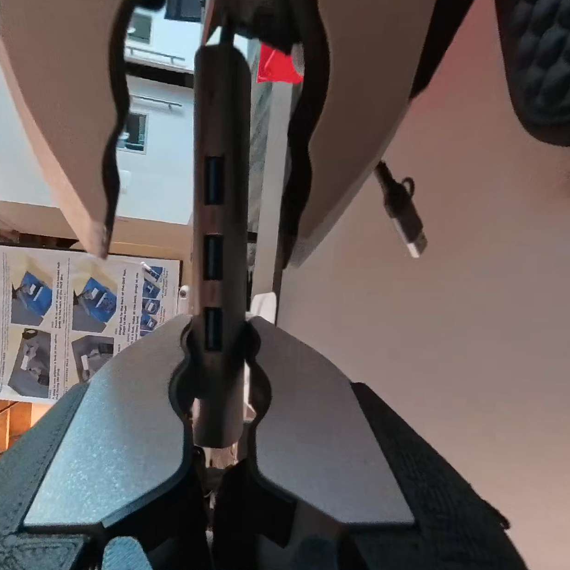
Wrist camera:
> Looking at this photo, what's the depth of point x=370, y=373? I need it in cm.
~36.3 centimetres.
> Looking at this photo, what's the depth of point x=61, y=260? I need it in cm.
~61.7 centimetres.
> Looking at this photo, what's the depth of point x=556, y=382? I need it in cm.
~21.3 centimetres.
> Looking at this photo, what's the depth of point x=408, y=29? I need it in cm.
~9.5 centimetres.
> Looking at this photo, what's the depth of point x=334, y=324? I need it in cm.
~44.7 centimetres.
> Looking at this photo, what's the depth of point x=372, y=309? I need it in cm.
~38.0 centimetres.
